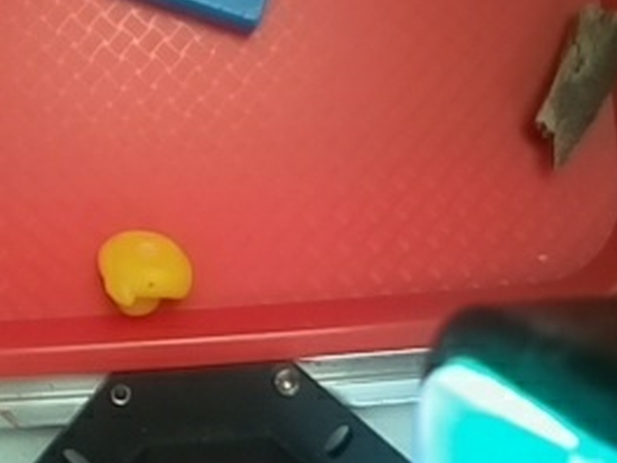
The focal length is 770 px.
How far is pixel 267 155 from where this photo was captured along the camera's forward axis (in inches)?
11.41

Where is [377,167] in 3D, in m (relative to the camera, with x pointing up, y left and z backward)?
(0.024, -0.026, -0.299)

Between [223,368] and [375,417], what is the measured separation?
0.07 metres

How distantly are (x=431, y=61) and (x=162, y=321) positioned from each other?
0.14m

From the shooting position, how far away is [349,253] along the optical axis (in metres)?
0.30

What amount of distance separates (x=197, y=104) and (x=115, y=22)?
0.04 metres

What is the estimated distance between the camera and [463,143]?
1.003 feet

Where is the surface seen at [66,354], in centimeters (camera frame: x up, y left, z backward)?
(-4.3, 8.2, -26.1)

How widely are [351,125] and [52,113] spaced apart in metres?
0.11

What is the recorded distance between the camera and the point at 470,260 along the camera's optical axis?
307 mm

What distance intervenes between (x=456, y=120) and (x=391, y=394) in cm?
10.5

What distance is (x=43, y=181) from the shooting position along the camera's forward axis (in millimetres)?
272

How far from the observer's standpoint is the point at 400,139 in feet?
0.99

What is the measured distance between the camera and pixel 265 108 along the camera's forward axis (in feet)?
0.95

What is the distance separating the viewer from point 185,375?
0.26 m

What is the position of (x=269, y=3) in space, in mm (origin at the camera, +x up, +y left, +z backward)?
(86, 13, -289)

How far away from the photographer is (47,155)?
0.27 meters

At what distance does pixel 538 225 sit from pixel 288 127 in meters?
0.10
